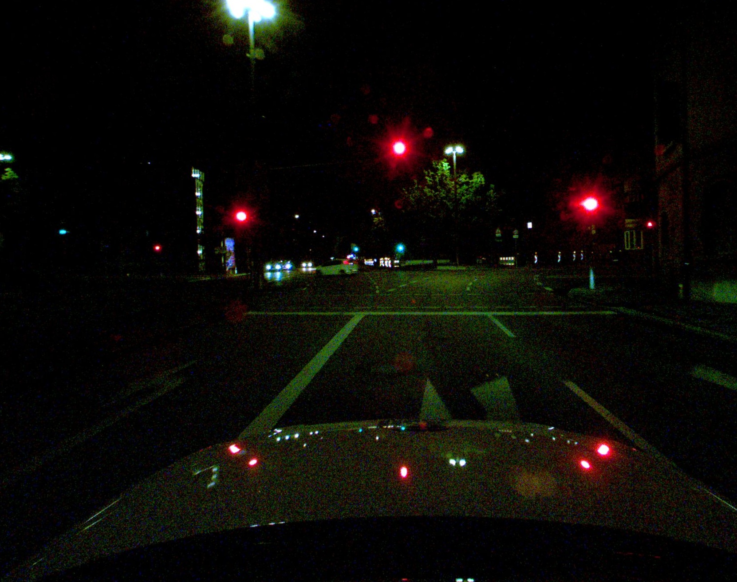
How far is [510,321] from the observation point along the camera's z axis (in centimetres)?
968

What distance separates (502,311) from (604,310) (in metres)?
2.57

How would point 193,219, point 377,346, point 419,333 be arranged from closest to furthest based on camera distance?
point 377,346 → point 419,333 → point 193,219

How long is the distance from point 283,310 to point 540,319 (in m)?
7.31

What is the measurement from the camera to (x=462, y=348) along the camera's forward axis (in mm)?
7032

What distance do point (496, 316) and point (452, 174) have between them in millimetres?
42517

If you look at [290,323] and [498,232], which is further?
[498,232]

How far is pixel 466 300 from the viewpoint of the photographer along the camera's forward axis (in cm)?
1448

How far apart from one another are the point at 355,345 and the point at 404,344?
85 centimetres

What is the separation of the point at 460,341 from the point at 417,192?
4170cm

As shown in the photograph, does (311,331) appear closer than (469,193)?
Yes

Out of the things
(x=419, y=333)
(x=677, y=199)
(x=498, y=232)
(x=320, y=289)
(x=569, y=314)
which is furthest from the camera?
(x=498, y=232)

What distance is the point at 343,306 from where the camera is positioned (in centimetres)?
1371

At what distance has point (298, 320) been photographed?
36.2 ft

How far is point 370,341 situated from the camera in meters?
7.87

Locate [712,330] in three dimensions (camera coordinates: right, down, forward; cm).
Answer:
(609, 70, 720)

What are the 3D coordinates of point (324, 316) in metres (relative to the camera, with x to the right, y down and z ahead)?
(-1.11, 0.65, 11.30)

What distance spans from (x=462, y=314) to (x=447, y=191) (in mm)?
39051

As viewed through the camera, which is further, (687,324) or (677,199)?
(677,199)

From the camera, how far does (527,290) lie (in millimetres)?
17256

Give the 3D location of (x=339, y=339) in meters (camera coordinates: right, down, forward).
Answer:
(-0.52, 0.88, 8.21)

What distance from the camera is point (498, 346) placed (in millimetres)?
7095

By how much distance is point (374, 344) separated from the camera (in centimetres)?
766
